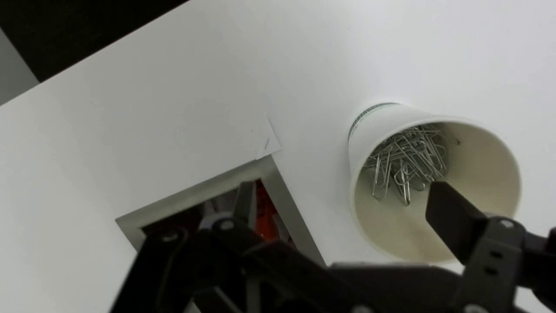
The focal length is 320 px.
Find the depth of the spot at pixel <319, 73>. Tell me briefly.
Depth: 26.1 centimeters.
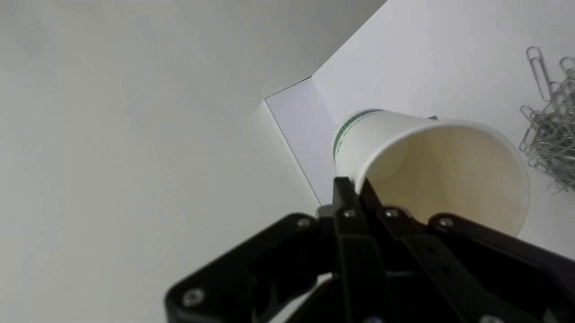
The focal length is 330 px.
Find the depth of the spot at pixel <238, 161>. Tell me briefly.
Depth: 58.7 centimeters.
